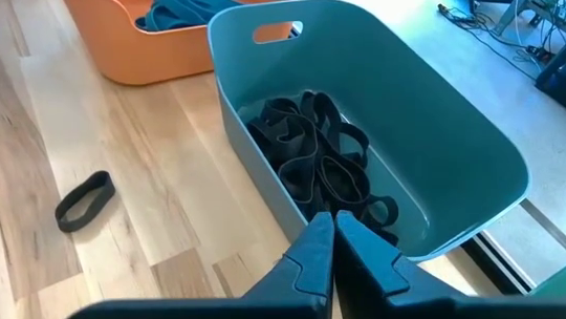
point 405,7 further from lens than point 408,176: Yes.
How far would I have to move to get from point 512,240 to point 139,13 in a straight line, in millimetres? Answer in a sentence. My estimate is 1615mm.
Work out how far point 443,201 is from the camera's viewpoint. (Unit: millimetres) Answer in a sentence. It's 336mm away.
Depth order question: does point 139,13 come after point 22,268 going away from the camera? Yes.
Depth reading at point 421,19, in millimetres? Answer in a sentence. It's roughly 2582mm from the lens.
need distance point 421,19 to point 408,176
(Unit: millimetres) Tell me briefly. About 2641mm.
